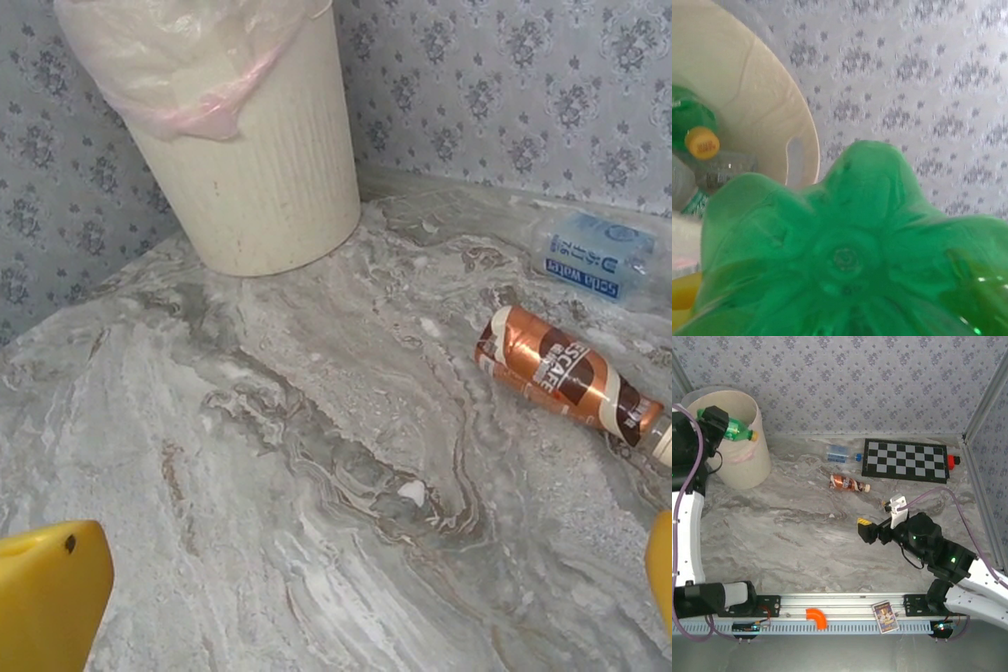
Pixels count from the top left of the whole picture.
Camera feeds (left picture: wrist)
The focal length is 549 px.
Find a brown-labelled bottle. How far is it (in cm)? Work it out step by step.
Location: (570, 375)
Endpoints: (572, 416), (606, 358)
Apparent size = √((606 - 572)² + (416 - 358)²) = 67 px
Actual size ≈ 4.9 cm
Distance from the camera = focal length × actual size / apparent size = 549 × 4.9 / 67 = 40.2 cm
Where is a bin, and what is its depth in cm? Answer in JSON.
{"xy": [266, 168], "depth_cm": 55.3}
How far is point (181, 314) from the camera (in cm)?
61.9
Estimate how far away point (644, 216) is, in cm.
60.4
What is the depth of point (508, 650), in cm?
31.2
